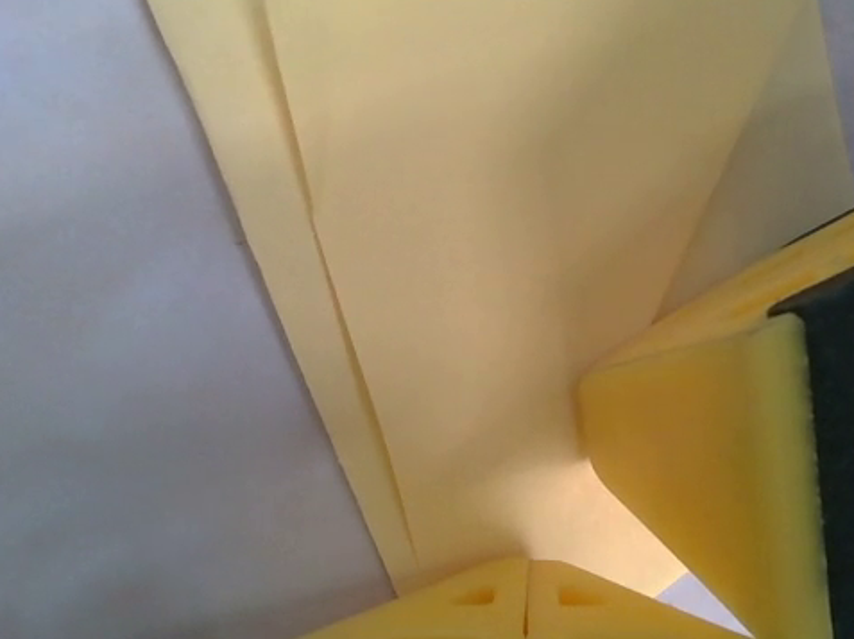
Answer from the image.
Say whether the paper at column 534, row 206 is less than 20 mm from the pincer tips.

no

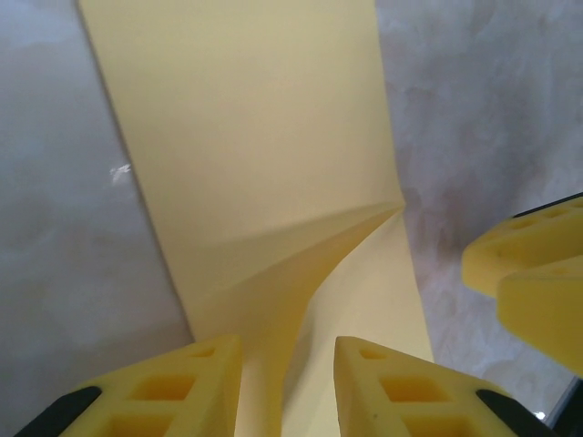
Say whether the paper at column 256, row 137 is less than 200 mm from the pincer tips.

yes

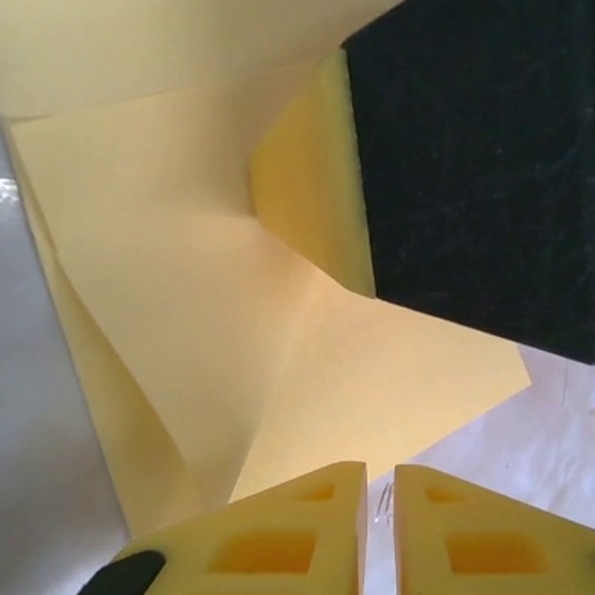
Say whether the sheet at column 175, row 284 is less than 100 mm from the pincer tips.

yes

